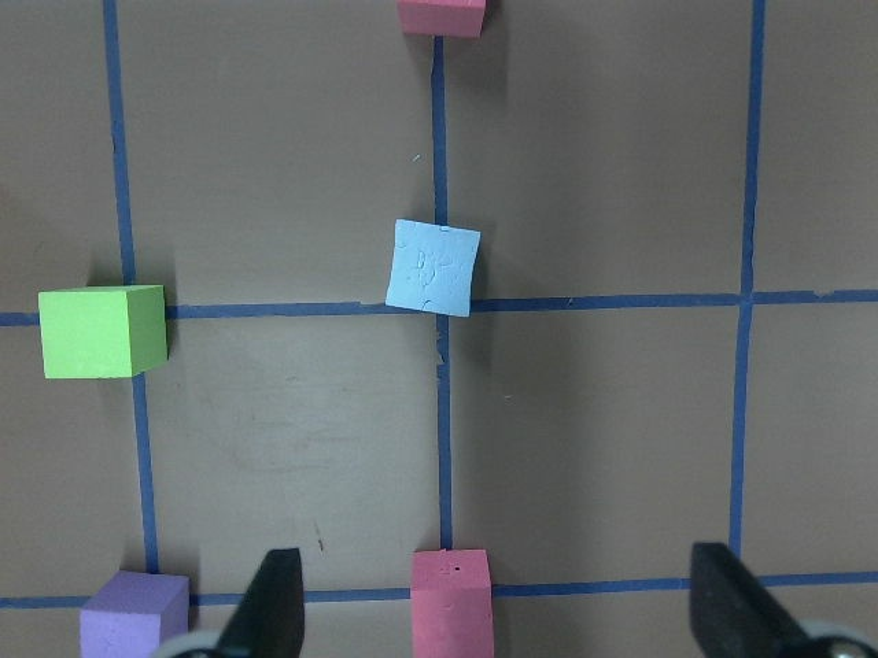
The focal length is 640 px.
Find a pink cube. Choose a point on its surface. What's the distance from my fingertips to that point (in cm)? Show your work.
Where the fingertips would meet: pixel (492, 559), depth ≈ 16.0 cm
Pink cube: pixel (428, 23), depth ≈ 45.1 cm
Ahead = object depth - fingertip depth = 45.1 - 16.0 = 29.1 cm
Right of the fingertips ≈ -2.2 cm
Down from the fingertips ≈ -27.6 cm
Straight-line distance = √(ahead² + right² + down²) = √(29.1² + (-2.2)² + (-27.6)²) = 40.2 cm
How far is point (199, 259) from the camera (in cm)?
49.1
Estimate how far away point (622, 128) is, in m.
0.49
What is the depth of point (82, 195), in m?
0.48
